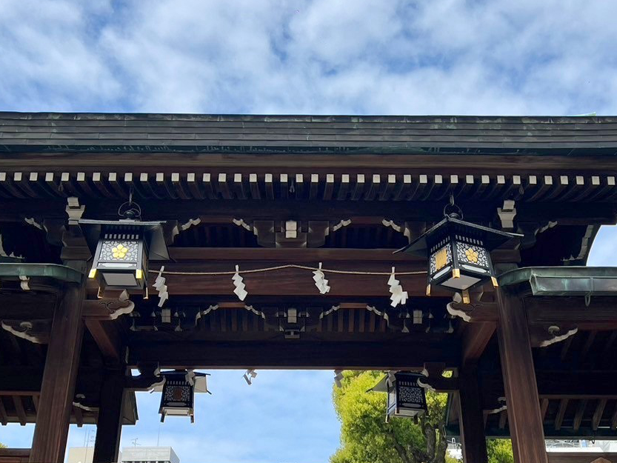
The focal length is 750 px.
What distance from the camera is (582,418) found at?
14.3 m

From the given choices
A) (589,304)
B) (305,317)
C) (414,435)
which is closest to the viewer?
(589,304)

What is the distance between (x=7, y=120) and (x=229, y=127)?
3099mm

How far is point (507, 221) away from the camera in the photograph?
11048mm

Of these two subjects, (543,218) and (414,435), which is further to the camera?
(414,435)

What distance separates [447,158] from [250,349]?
494 centimetres

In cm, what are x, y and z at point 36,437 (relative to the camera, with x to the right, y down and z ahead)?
(-336, 254, 944)

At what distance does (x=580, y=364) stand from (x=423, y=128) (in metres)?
5.01

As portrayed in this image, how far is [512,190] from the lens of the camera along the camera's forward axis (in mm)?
10869

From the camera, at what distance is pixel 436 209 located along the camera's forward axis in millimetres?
11218

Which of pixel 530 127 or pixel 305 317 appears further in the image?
pixel 305 317

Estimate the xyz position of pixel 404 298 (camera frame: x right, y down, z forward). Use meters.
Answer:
(1.39, 0.96, 10.91)

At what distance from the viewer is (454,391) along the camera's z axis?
13263 millimetres

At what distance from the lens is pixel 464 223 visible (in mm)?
10191

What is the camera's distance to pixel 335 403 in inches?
1038

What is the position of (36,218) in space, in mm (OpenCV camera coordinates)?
(-4010, -202, 11087)

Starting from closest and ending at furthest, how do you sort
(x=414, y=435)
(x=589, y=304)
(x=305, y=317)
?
(x=589, y=304) → (x=305, y=317) → (x=414, y=435)

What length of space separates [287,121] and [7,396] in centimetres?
709

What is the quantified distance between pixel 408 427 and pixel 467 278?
1416 cm

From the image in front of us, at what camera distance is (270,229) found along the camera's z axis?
11188 millimetres

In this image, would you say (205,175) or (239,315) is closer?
(205,175)

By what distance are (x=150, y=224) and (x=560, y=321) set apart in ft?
18.8

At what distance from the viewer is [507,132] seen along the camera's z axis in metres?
10.5
